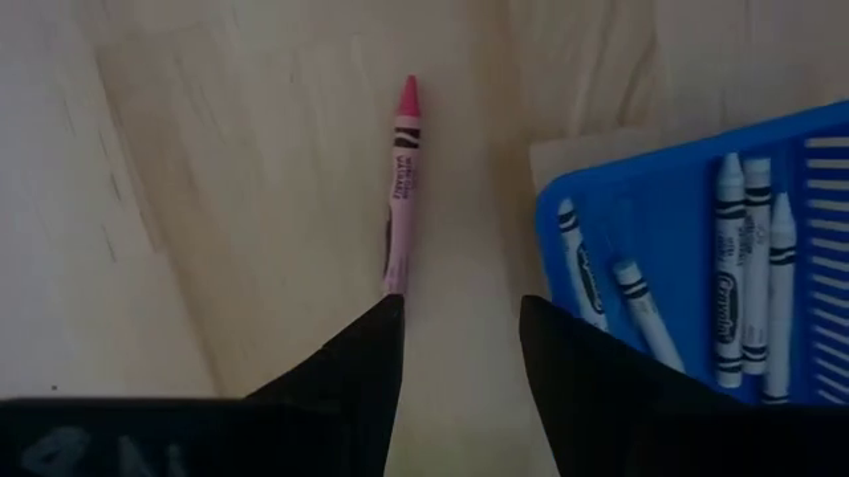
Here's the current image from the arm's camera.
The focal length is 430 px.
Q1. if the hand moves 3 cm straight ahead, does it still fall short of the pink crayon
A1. Yes.

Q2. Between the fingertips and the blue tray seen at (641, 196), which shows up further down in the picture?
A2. The fingertips.

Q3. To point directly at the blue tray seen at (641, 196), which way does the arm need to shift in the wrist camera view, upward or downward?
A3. up

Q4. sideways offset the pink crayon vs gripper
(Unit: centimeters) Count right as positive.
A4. -1.7

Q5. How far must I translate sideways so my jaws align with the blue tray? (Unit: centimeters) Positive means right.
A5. 6.5

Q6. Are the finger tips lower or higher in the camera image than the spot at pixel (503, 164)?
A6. Lower.

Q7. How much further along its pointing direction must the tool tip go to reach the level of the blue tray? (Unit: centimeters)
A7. 5.2

